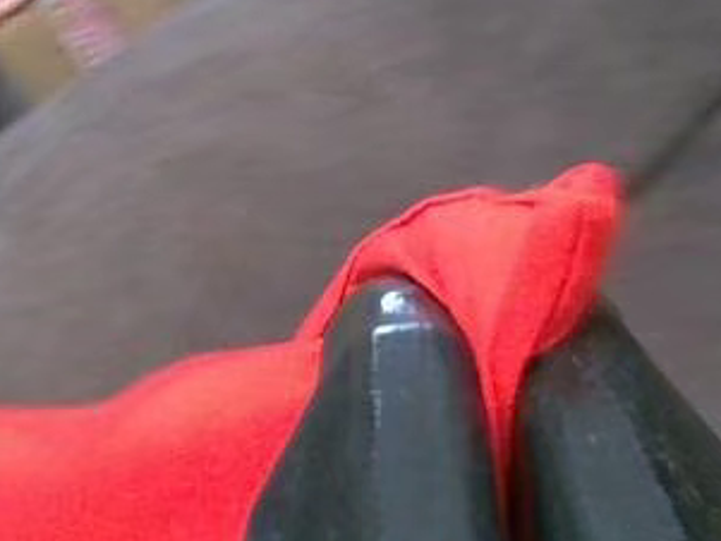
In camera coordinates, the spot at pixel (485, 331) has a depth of 69 millimeters.
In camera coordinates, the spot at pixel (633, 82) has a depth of 495 millimeters.
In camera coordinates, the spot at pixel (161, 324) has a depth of 421 millimeters.
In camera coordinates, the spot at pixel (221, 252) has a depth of 431 millimeters.
